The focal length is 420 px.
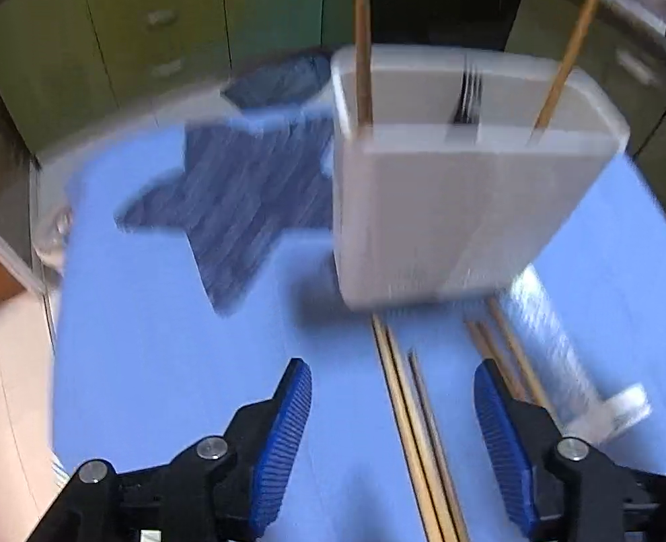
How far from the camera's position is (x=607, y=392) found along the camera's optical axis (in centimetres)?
25.2

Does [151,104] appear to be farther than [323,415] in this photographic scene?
Yes

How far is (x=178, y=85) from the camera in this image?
1433mm

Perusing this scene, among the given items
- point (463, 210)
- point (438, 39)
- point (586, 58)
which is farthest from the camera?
point (438, 39)

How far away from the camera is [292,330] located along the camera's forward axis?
279 millimetres

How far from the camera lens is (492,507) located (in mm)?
216

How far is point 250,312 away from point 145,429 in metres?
0.111

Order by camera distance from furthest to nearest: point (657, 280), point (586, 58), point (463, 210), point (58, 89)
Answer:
1. point (58, 89)
2. point (586, 58)
3. point (657, 280)
4. point (463, 210)

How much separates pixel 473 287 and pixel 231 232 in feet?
0.617

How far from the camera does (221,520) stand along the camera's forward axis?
65mm

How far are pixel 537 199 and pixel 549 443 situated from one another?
0.494 ft

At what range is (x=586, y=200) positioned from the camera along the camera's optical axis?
0.348 meters

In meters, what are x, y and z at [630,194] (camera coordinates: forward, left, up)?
(0.357, -0.317, 0.084)

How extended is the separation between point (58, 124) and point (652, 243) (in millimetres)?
1734

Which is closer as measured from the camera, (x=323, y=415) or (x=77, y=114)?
(x=323, y=415)

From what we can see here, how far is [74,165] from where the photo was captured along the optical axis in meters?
1.348

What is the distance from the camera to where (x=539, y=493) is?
0.064 m

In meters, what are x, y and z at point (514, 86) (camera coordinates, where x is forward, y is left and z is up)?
(0.192, -0.096, 0.101)

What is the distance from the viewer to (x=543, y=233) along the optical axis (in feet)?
0.741

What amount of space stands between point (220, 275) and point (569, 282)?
0.276m

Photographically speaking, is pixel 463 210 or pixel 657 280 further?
pixel 657 280

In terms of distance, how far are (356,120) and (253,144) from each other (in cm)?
23.6

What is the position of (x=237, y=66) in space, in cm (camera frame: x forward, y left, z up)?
(150.6, 40.8, 81.9)
